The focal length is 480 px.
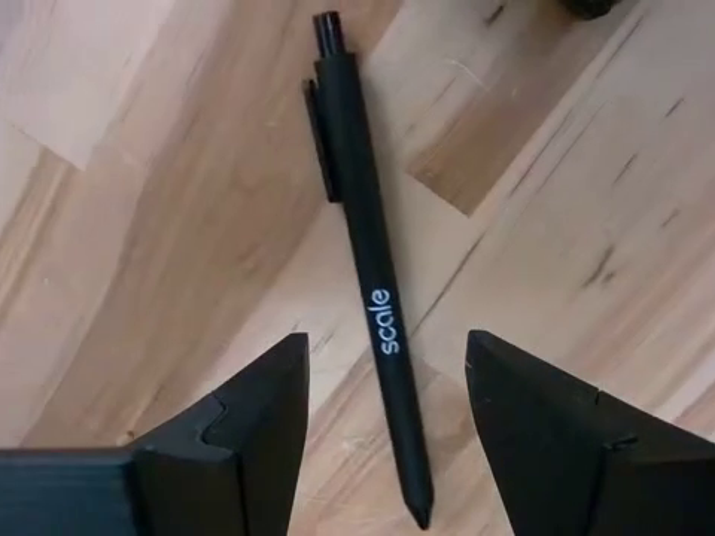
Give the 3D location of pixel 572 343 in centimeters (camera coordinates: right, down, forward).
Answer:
(6.0, 2.1, 13.4)

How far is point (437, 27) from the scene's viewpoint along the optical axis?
112mm

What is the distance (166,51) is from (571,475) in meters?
0.12

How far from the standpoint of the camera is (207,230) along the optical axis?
0.13 m

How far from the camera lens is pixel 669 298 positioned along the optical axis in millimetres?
130

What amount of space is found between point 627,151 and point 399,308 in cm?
6.9

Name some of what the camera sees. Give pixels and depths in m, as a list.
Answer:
- black pen (364, 255): 0.124 m

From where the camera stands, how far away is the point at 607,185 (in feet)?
0.40

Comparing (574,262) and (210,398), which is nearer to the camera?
(210,398)

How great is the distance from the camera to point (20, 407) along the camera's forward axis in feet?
0.47

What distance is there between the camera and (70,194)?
0.12 metres

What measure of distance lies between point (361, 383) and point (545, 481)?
0.07 meters

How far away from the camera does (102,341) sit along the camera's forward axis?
0.14 m

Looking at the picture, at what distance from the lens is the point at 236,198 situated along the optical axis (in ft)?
0.41

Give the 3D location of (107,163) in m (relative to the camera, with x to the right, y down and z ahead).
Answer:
(-0.063, -0.027, 0.121)

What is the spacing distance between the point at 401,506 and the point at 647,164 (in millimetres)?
121

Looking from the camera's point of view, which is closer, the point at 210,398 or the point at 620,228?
the point at 210,398

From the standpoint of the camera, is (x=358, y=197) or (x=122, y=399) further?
(x=122, y=399)
